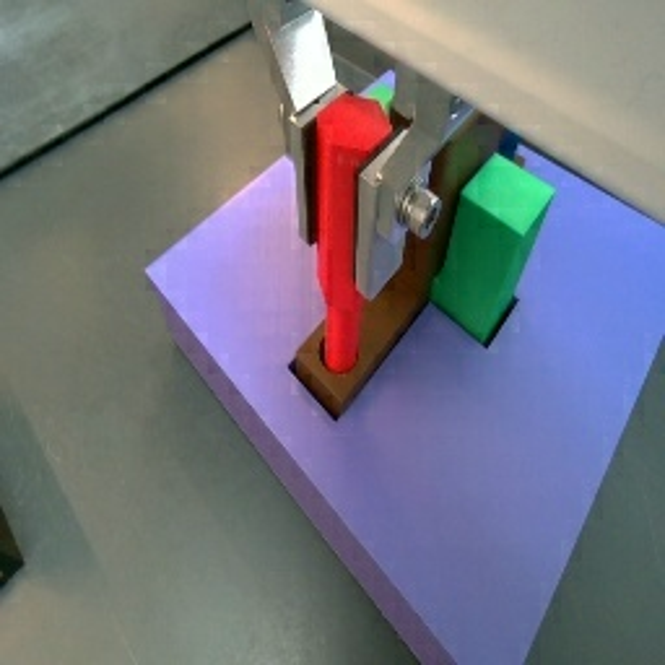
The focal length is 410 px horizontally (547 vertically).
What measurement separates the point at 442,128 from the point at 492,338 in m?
0.13

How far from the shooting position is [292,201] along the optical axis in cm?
25.8

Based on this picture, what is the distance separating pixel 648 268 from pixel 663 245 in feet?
0.07

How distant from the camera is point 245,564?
211mm

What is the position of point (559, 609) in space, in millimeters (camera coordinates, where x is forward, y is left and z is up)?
(198, -116, -103)

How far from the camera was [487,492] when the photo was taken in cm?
17.1

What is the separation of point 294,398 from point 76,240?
9.43 inches

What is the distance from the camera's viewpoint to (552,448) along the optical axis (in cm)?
17.9

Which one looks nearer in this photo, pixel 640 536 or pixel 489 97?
pixel 489 97

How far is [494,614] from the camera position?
0.15 m

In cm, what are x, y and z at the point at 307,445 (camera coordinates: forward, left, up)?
(18.3, 0.8, -3.8)

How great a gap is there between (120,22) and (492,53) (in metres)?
0.46

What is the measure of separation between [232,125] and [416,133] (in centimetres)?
32.0

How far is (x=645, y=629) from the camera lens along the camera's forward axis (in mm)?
193

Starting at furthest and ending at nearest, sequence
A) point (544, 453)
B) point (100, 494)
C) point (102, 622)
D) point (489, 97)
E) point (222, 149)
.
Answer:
point (222, 149) > point (100, 494) > point (102, 622) > point (544, 453) > point (489, 97)

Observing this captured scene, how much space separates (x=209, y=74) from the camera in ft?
1.43

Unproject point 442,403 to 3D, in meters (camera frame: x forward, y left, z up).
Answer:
(0.190, -0.055, -0.025)

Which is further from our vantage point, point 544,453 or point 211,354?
point 211,354

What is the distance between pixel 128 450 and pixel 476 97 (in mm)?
239

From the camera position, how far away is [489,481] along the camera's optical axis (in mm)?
173

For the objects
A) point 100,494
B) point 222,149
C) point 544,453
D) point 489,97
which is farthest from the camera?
point 222,149

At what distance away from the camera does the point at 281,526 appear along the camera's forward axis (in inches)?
8.64

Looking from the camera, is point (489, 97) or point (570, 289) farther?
point (570, 289)
